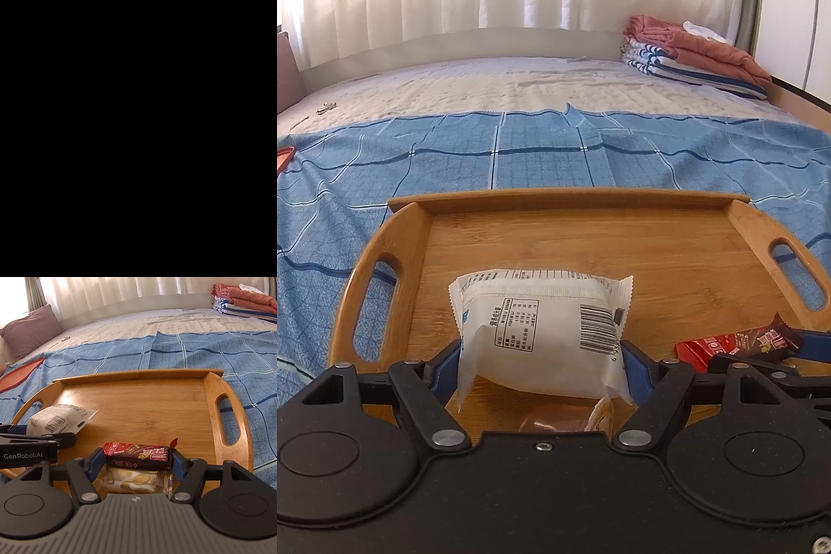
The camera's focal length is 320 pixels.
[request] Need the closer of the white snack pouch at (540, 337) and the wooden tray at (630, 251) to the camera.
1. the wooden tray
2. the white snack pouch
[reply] 2
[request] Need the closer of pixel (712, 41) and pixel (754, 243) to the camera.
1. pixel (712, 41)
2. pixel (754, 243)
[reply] 2
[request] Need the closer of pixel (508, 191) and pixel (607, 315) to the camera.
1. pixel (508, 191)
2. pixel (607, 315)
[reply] 2
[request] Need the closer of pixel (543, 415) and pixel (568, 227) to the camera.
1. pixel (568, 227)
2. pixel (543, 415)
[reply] 2
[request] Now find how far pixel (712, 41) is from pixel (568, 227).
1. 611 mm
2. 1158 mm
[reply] 2
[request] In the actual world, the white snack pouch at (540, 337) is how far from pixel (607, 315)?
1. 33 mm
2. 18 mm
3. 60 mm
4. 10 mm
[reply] 1
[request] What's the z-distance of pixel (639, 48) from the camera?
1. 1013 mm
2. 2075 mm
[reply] 1
